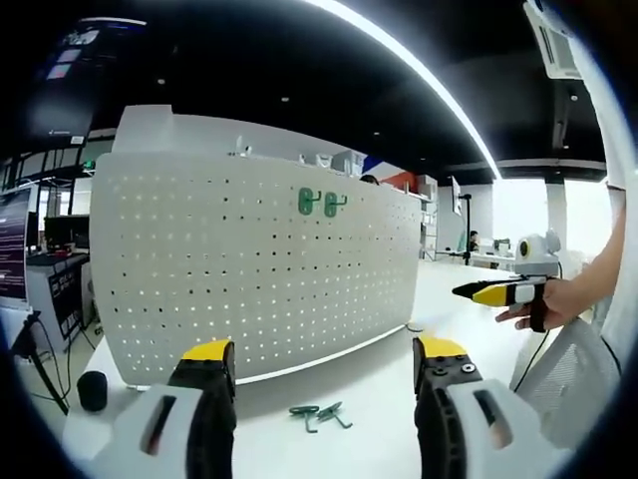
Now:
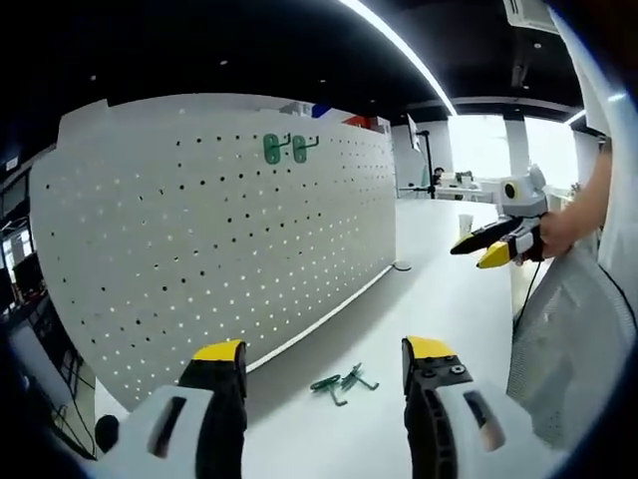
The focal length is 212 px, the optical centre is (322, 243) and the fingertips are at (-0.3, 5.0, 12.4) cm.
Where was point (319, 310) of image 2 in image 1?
[321, 350]
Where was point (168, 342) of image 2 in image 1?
[180, 335]
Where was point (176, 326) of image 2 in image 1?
[191, 324]
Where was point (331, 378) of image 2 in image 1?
[310, 407]
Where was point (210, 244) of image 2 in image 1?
[237, 269]
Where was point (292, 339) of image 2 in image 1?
[288, 369]
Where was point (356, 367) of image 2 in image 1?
[336, 405]
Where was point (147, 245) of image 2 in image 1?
[185, 255]
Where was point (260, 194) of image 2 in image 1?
[289, 238]
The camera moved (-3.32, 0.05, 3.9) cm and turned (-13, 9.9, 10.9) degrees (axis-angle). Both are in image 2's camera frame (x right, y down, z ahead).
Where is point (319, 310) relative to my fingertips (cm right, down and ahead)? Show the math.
Match in image 1: (321, 350)
Lens distortion: too large to triangulate
Estimated depth: about 38.2 cm
Right of the camera: about -0.5 cm
Down from the camera: about 12.5 cm
From the fingertips = (right, down, depth) - fingertips = (-0.5, 12.5, 38.2) - (-0.3, 5.0, 12.4) = (-0.2, 7.5, 25.8) cm
Between the fingers? no
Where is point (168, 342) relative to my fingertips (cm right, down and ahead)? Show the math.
Match in image 1: (180, 335)
Lens distortion: too large to triangulate
Estimated depth: about 18.8 cm
Right of the camera: about -18.9 cm
Down from the camera: about 12.2 cm
From the fingertips = (right, down, depth) - fingertips = (-18.9, 12.2, 18.8) - (-0.3, 5.0, 12.4) = (-18.6, 7.2, 6.4) cm
Between the fingers? no
